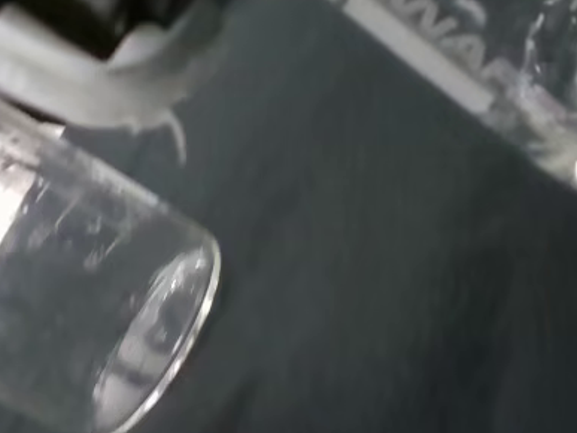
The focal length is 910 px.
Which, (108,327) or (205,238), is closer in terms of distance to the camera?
(108,327)

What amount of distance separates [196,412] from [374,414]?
67 mm

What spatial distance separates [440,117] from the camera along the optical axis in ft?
0.598

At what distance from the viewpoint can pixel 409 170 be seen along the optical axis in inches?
7.10

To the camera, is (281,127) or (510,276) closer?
(510,276)

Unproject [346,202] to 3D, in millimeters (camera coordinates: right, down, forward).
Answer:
(13, -3, 197)

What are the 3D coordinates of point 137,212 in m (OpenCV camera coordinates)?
(-0.039, -0.001, 0.238)

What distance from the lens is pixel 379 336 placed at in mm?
155

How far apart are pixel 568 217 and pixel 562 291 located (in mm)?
13

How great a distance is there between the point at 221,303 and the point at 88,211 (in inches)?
1.58

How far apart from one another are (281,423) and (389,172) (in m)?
0.056

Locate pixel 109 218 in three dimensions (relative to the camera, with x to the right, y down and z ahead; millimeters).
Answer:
(-45, 1, 232)

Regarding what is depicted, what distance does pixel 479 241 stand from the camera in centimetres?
14.6

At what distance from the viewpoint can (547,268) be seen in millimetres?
128

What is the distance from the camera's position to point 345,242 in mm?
187

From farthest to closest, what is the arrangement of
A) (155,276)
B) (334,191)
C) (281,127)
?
(281,127), (155,276), (334,191)

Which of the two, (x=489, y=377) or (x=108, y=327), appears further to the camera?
(x=108, y=327)

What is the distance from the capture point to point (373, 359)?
6.00 inches

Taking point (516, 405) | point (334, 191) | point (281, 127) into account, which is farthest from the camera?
point (281, 127)

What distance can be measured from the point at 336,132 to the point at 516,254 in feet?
0.315

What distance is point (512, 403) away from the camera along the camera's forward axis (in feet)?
0.389

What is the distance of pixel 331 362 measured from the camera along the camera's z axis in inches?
6.46

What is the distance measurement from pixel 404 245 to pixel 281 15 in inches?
7.47
